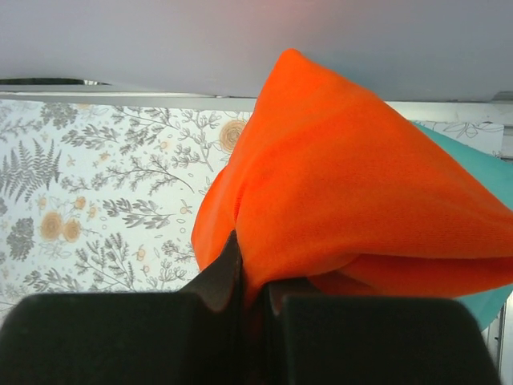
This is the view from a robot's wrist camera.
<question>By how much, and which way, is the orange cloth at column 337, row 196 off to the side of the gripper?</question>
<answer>28 millimeters right</answer>
